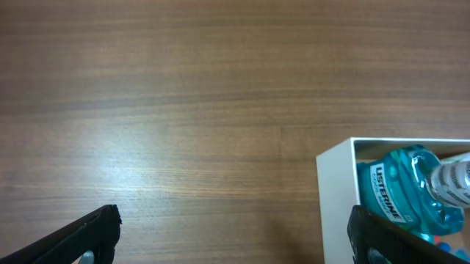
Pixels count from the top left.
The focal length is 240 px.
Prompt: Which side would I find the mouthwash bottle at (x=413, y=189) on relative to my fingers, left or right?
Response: right

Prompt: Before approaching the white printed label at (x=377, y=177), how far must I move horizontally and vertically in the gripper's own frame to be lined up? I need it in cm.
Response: right by 13.9 centimeters and down by 6.8 centimeters

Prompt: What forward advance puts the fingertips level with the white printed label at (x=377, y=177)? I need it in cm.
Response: roughly 11.7 centimeters

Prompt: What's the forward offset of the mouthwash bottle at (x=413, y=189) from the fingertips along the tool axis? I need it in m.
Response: roughly 0.084 meters

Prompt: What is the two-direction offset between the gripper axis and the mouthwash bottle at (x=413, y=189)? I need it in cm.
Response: right by 14.9 centimeters and down by 5.6 centimeters

